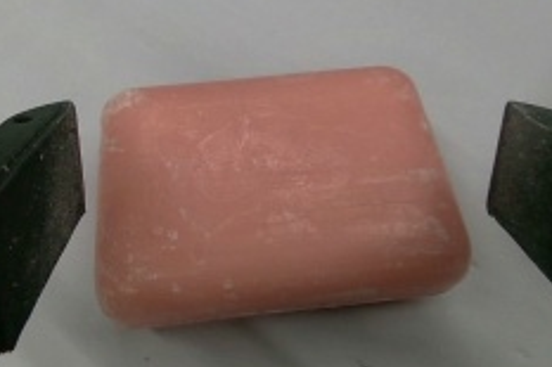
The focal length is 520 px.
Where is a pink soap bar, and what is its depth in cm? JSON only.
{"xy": [276, 202], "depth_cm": 10.7}
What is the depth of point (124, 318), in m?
0.103
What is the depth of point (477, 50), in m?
0.162
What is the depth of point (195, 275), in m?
0.101
